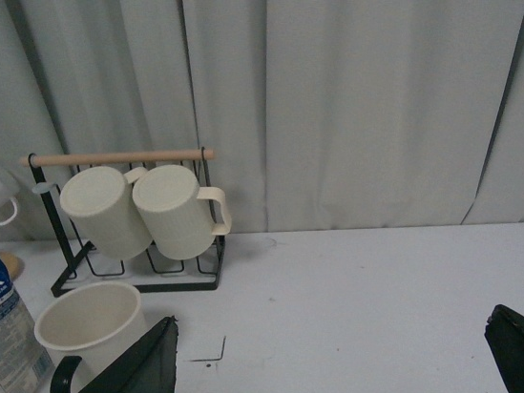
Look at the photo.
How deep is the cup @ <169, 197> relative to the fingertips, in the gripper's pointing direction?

31.2 centimeters.

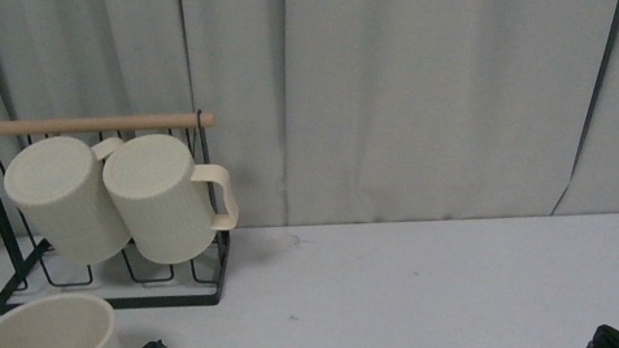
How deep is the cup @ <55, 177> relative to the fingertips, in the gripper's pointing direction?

31.1 centimeters.

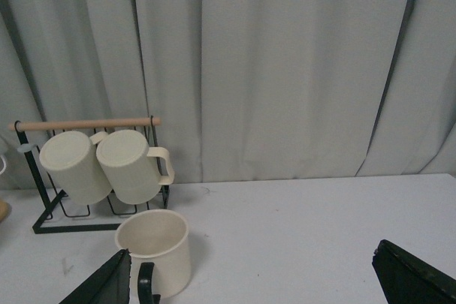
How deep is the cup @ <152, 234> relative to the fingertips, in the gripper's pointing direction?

26.7 centimeters.

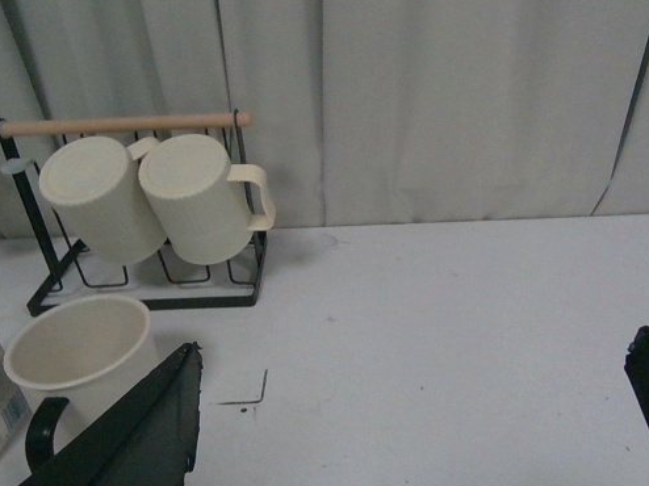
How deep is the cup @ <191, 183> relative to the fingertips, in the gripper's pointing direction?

30.8 centimeters.

